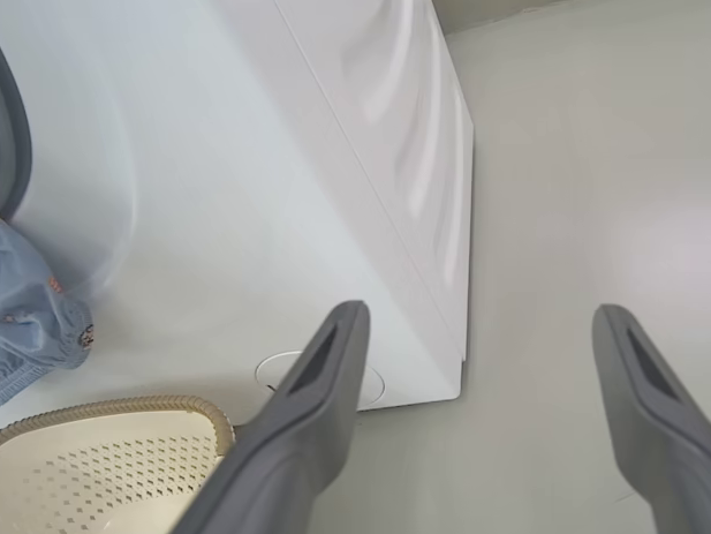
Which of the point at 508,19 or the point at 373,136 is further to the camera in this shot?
the point at 508,19

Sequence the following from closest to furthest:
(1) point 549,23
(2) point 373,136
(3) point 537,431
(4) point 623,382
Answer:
(4) point 623,382 < (2) point 373,136 < (3) point 537,431 < (1) point 549,23

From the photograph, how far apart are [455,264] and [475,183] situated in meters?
0.18

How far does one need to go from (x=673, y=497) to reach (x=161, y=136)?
0.30 meters

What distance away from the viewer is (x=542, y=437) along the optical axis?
0.45 metres

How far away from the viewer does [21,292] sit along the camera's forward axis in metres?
0.41

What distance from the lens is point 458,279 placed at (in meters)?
0.54

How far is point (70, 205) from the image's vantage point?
39.9 centimetres

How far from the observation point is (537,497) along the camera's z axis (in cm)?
42.4

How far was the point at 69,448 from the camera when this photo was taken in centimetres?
55.5

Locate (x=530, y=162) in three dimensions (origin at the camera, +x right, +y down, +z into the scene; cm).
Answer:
(21.5, -12.8, 67.5)

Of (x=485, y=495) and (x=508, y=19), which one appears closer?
(x=485, y=495)

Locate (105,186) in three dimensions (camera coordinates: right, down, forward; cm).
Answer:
(-14.8, -4.9, 37.3)

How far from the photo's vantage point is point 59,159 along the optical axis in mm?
370

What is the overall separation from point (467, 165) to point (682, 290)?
0.29m

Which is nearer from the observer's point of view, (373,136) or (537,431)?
(373,136)

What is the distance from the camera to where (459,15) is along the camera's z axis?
0.96m

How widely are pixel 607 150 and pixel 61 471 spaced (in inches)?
25.26

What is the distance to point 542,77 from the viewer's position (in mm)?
788

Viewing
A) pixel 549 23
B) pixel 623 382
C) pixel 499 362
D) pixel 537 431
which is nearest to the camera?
pixel 623 382

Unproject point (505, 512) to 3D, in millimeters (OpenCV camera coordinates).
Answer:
(113, 185, 429)

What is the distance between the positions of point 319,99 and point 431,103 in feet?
0.80

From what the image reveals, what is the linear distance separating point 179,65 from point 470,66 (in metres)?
0.69
